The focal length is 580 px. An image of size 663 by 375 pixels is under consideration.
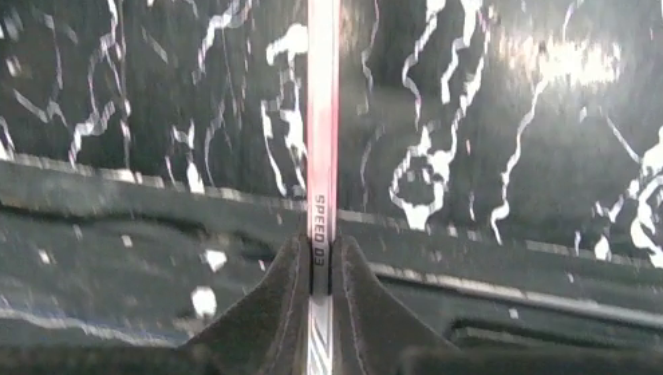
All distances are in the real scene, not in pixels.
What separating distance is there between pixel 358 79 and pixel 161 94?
8.8cm

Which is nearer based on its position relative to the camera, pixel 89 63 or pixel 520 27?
pixel 520 27

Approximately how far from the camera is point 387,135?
0.819ft

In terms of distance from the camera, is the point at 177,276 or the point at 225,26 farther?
the point at 177,276

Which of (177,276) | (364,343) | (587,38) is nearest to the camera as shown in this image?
(364,343)

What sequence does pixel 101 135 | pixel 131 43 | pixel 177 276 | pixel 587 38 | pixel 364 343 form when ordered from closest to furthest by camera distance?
pixel 364 343 < pixel 587 38 < pixel 131 43 < pixel 101 135 < pixel 177 276

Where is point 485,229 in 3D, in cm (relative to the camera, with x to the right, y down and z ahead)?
(7.0, 1.9, 26.4)

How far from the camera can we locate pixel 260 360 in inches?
2.97

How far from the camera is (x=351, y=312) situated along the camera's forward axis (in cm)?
9.4

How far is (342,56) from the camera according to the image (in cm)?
23.6

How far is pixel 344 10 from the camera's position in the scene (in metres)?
0.227

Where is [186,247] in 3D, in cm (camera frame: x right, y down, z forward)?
(-7.4, 3.0, 29.7)

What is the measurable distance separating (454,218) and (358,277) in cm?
16.0

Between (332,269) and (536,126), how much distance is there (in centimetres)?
14.9

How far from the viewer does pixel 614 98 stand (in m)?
0.228

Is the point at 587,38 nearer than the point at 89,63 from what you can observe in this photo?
Yes

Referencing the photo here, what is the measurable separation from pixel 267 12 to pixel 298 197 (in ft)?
0.279

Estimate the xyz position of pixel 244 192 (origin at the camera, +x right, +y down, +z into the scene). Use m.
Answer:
(-0.041, 0.002, 0.273)

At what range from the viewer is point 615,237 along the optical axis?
25.7cm

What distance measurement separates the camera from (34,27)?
24.8cm

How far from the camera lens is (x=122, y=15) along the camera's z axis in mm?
240

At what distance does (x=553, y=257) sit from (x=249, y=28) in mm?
170

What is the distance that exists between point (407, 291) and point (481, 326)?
0.134ft
